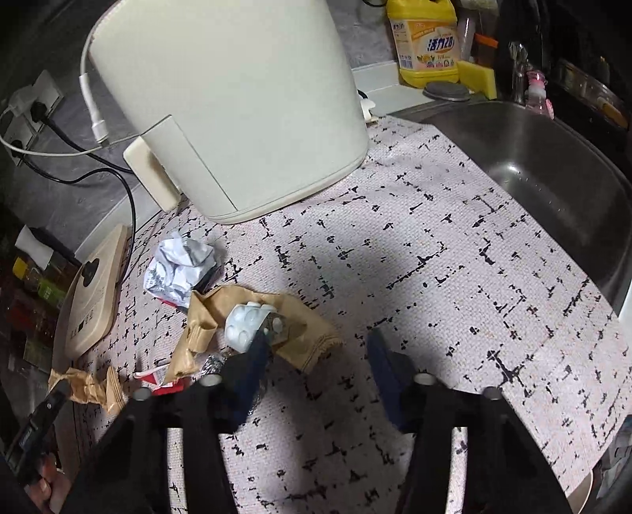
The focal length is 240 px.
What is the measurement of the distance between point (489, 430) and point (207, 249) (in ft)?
0.687

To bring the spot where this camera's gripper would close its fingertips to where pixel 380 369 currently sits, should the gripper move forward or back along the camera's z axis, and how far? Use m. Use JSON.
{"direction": "back", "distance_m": 0.037}

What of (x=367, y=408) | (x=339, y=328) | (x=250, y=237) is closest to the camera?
(x=367, y=408)

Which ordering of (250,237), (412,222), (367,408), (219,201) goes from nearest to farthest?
(367,408), (412,222), (219,201), (250,237)

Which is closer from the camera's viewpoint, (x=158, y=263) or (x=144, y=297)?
(x=158, y=263)

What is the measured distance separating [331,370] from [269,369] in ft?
0.142

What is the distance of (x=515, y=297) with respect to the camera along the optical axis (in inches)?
4.85

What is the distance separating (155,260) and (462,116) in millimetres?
430

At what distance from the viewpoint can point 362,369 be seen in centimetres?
14.0

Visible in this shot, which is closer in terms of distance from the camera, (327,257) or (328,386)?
(328,386)

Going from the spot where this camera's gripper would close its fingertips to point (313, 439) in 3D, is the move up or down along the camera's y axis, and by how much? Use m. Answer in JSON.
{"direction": "down", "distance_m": 0.067}

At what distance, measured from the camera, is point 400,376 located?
0.079 m

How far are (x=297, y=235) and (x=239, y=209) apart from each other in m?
0.059

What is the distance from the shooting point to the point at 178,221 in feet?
0.972

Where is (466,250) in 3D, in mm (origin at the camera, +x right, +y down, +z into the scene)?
(110, -14, 153)

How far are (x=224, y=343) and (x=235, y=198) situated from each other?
123mm

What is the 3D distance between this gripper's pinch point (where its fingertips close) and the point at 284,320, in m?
0.034

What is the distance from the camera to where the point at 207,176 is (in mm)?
178

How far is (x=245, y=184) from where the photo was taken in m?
0.190

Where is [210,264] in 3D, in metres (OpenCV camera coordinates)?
(-0.090, -0.005, 0.194)

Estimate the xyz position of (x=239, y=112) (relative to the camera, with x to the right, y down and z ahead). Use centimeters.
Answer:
(-5.4, -11.1, 13.9)

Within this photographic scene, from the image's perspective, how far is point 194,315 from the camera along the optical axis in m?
0.148

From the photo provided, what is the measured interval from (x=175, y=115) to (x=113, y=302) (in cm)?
26.6

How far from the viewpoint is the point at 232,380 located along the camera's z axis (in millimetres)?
79

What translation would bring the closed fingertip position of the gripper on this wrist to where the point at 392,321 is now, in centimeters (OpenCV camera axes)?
(4.8, -0.4, 2.0)

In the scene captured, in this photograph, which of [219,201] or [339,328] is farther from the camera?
[219,201]

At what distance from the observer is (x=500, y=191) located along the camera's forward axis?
16.8cm
